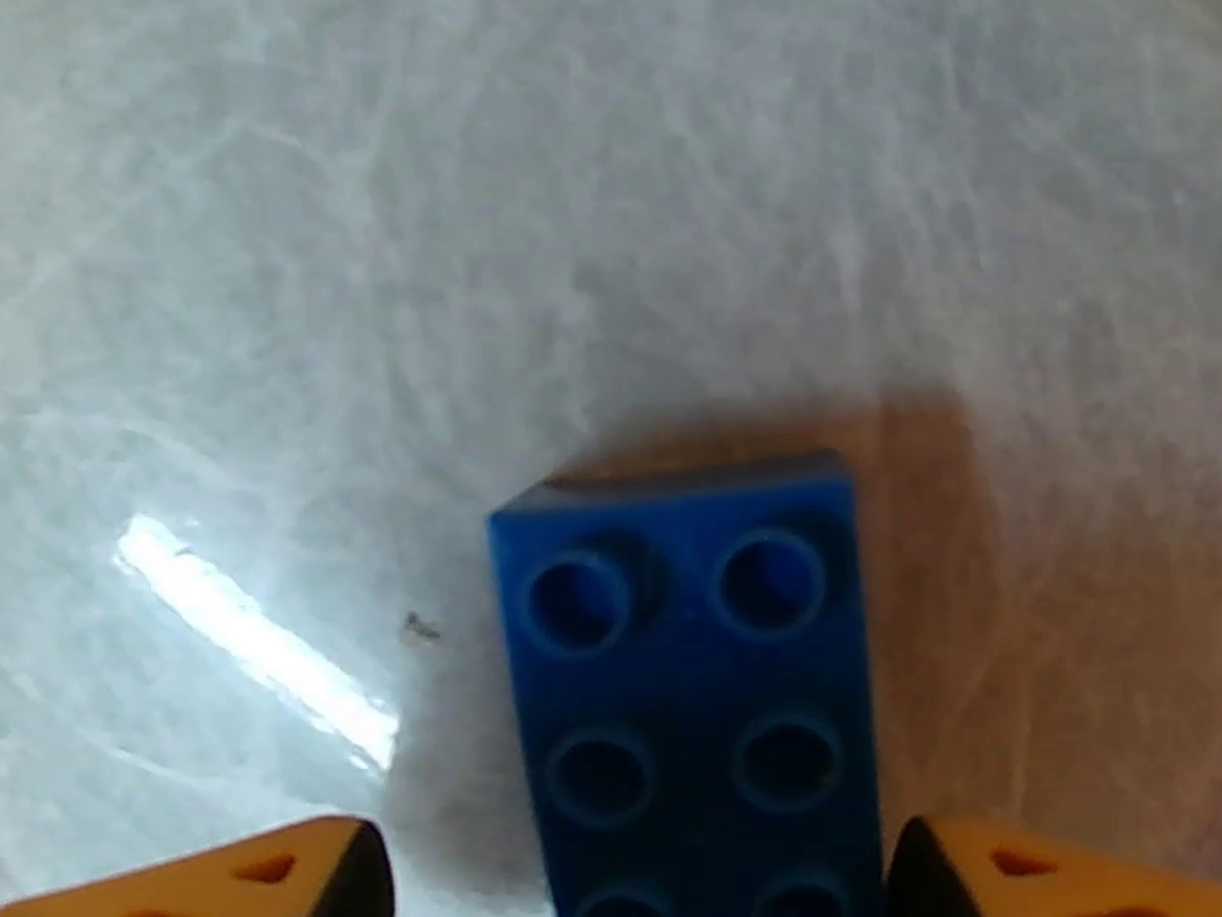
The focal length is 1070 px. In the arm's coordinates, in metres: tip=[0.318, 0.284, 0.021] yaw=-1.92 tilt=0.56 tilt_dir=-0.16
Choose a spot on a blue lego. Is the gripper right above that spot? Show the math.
Blue lego: at (684, 618)
Going straight down, the gripper lands at: (636, 836)
Error right in the picture ≈ 0.004 m
Error up in the picture ≈ 0.023 m
Picture right, in the arm's axes = (cos(yaw), sin(yaw)) = (cos(-1.92), sin(-1.92)) = (-0.342, -0.940)
Picture up, in the arm's axes = (-sin(yaw), cos(yaw)) = (0.940, -0.342)
Move = error right * picture right + error up * picture up = 0.004 * (-0.342, -0.940) + 0.023 * (0.940, -0.342) = (0.020, -0.012) m
Target = tip + move = (0.318, 0.284) + (0.020, -0.012) = (0.338, 0.272) m
Length of the move = sqrt(0.020^2 + (-0.012)^2) = 0.023 m
Lined up (within 0.02 m)? 0.023 >= 0.02, so no
